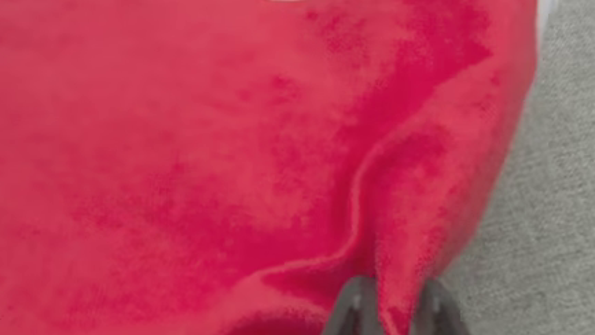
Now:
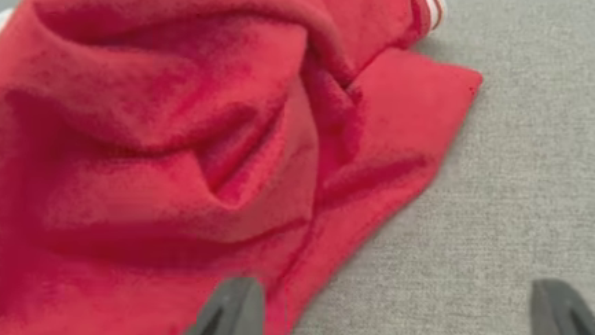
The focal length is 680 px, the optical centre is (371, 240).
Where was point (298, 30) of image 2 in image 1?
moved
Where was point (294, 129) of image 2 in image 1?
moved
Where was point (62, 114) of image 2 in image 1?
moved
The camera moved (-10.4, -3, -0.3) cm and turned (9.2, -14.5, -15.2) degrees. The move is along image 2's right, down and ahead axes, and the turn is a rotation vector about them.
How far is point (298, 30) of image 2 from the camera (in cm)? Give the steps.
In image 1: it moved, so can't triangulate
Estimated depth ≈ 18.0 cm
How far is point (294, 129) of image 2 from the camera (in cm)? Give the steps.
In image 1: it moved, so can't triangulate
Estimated depth ≈ 17.8 cm
